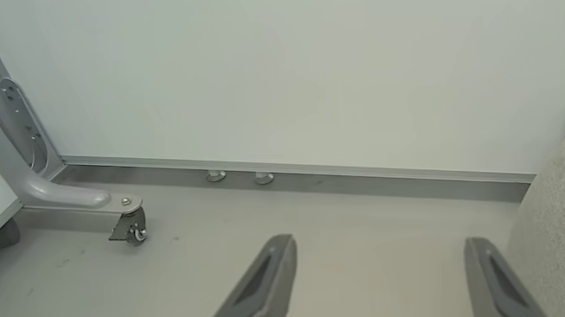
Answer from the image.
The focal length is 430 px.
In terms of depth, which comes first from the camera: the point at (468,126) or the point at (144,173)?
point at (468,126)
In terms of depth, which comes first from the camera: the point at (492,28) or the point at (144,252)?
point at (492,28)
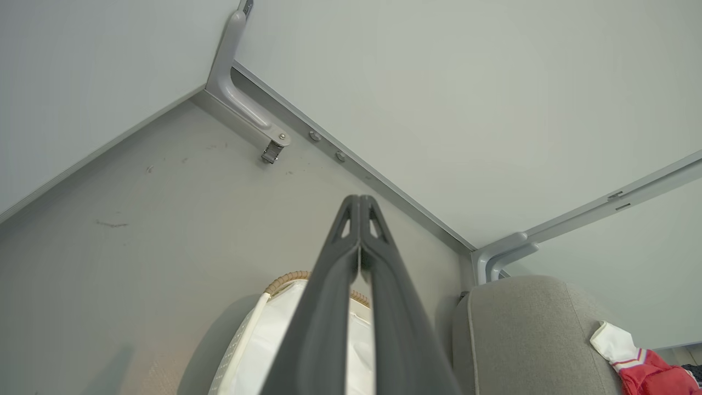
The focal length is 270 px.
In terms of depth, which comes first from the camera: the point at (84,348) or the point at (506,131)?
point at (84,348)
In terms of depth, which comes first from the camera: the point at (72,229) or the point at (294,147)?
point at (72,229)
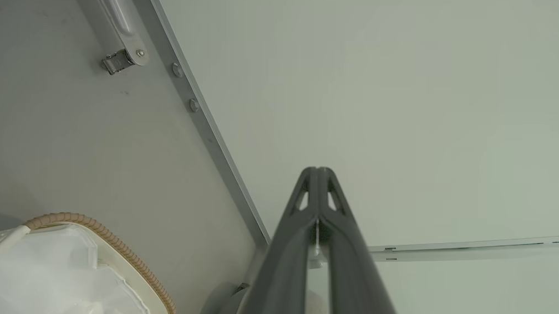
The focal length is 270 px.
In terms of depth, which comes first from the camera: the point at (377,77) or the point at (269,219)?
point at (377,77)
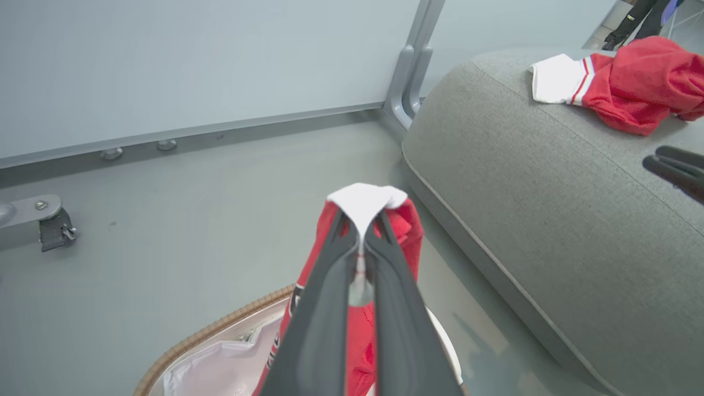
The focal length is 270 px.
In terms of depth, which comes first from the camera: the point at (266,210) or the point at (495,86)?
point at (495,86)
